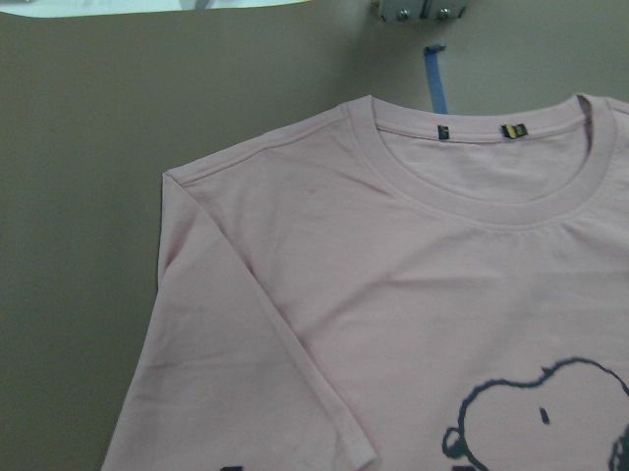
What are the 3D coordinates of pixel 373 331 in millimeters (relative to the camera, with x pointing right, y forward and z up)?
(35, 271, -55)

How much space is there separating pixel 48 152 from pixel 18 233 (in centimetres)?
6.2

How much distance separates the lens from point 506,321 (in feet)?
0.90

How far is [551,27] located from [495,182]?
161 mm

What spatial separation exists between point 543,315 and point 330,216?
14.5 centimetres

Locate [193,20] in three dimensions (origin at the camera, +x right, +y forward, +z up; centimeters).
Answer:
(-9.9, 37.1, 17.8)

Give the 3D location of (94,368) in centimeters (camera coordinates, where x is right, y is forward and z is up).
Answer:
(-12.6, 26.1, -7.5)

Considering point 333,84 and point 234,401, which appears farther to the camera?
point 333,84

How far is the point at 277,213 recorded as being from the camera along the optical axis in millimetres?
302

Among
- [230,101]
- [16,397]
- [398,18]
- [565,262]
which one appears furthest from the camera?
[398,18]

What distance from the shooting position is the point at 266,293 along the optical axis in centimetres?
28.0

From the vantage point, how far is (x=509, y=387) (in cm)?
25.7

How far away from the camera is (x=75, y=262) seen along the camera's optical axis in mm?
286

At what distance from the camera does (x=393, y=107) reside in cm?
33.9

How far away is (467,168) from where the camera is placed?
0.32 m

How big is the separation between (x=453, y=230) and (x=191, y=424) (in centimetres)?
19.8

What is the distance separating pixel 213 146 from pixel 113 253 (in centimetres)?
9.9

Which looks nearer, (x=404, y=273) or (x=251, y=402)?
(x=251, y=402)

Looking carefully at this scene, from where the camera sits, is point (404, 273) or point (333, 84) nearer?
point (404, 273)

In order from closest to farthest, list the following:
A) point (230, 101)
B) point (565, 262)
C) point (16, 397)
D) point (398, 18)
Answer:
1. point (16, 397)
2. point (565, 262)
3. point (230, 101)
4. point (398, 18)

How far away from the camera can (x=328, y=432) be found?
24.8 centimetres

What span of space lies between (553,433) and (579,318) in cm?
7.2

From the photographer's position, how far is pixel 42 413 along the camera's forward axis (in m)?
0.25
